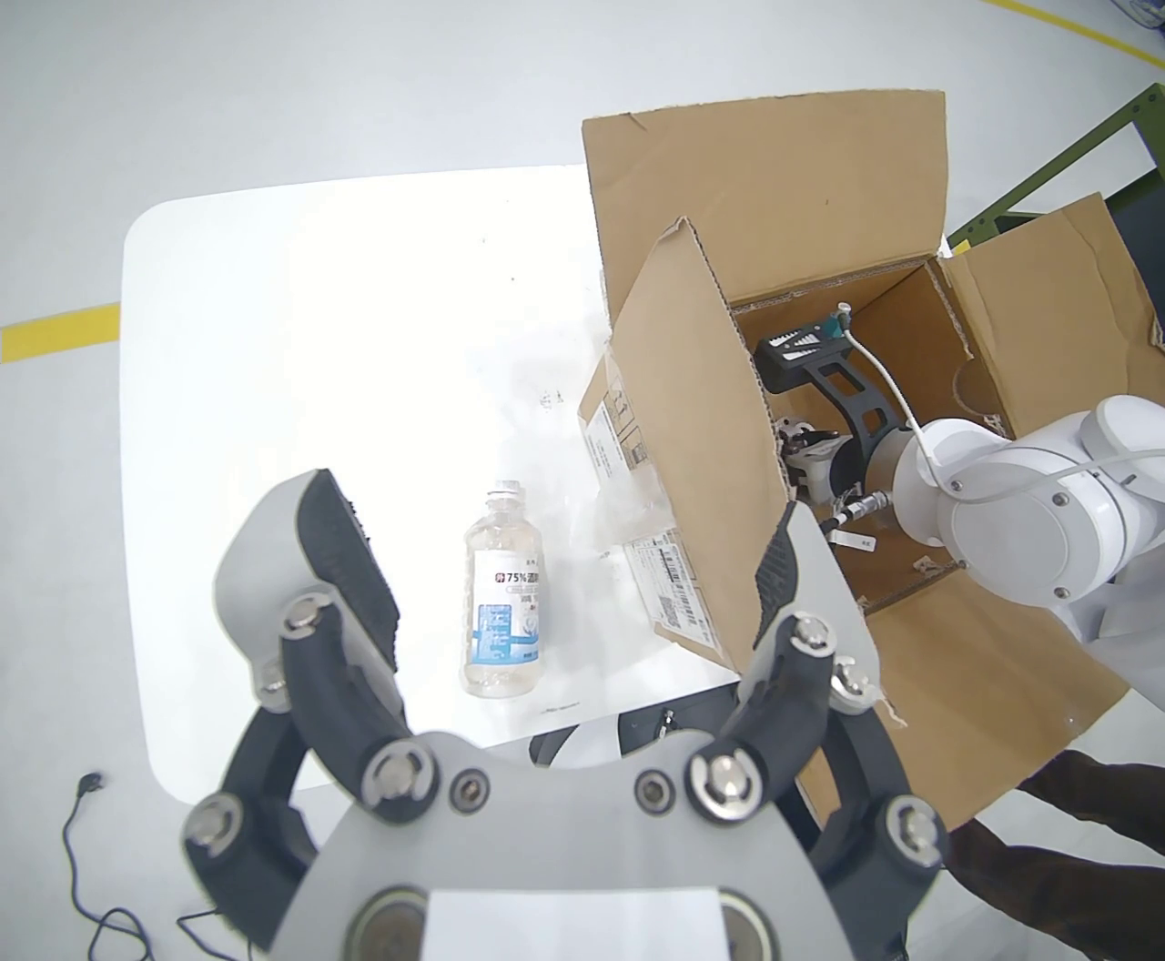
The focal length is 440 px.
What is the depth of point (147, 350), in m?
0.40
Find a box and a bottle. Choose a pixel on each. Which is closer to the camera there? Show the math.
Box: pixel (742, 218), depth: about 26.8 cm
Bottle: pixel (503, 545), depth: about 37.2 cm
Compare the depths: 26.8 < 37.2
Answer: box
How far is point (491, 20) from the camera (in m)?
1.29
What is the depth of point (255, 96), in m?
1.11
